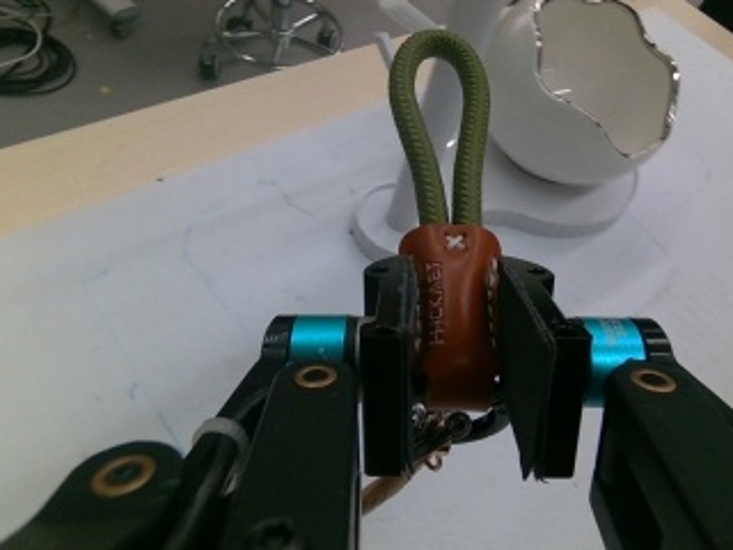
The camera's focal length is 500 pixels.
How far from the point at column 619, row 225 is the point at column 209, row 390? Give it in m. My estimate is 0.300 metres.
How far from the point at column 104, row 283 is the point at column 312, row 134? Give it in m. My estimate is 0.167 metres.
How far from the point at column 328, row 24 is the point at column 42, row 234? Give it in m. My estimate is 1.223 metres.
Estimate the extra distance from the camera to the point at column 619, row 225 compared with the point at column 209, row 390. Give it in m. 0.105 metres.
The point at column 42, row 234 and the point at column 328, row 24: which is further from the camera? the point at column 328, row 24
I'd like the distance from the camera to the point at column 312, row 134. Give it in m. Looks like 0.356 metres.
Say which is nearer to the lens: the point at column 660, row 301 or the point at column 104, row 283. The point at column 104, row 283 is in front.
